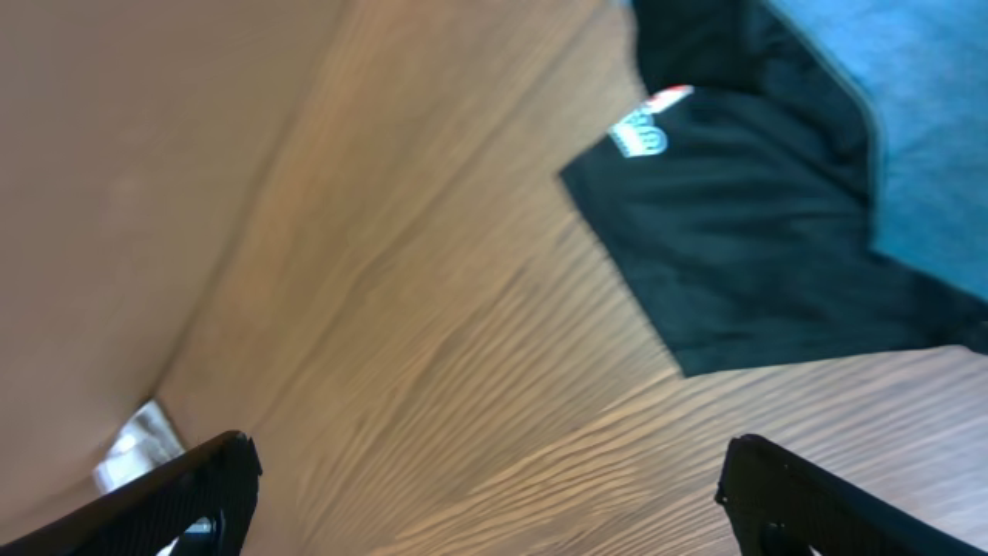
Is it a move to the right to line the TCP up with the light blue cloth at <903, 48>?
yep
Is it a move to the right to line the TCP up with the garment at <726, 207>?
yep
What is the depth gap between the gripper fingertips and the garment at <726, 207>, along the approach direction only (centimeters)?
20.2 centimeters
If I want the jaws centered on the light blue cloth vertically in the wrist view, how far up or down do I go (centimeters)?
7.2 centimeters up
Looking down the gripper's axis, how far ahead of the tips is the light blue cloth (centimeters)?
15.5 centimeters
